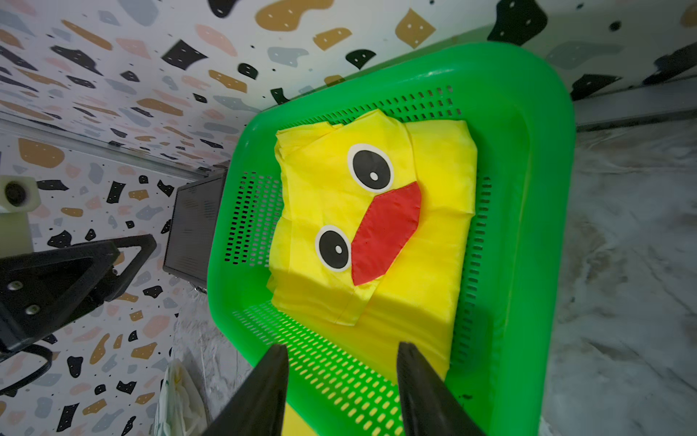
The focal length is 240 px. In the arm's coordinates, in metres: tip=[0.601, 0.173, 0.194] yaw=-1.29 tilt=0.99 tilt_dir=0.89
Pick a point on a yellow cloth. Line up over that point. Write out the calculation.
Yellow cloth: at (403, 306)
Spot straight below the gripper: (466, 324)
Error right in the picture: about -0.049 m
Error up in the picture: about 0.012 m
Picture right, in the arm's axes = (cos(yaw), sin(yaw)) = (cos(-1.29), sin(-1.29)) = (0.277, -0.961)
Picture up, in the arm's axes = (-sin(yaw), cos(yaw)) = (0.961, 0.277)
Move = error right * picture right + error up * picture up = -0.049 * (0.277, -0.961) + 0.012 * (0.961, 0.277) = (-0.002, 0.050) m
New position = tip + move = (0.601, 0.173) + (-0.002, 0.050) = (0.599, 0.223) m
Length of the move = sqrt((-0.002)^2 + 0.050^2) = 0.050 m
Lined up before moving (within 0.02 m)? 0.050 >= 0.02, so no
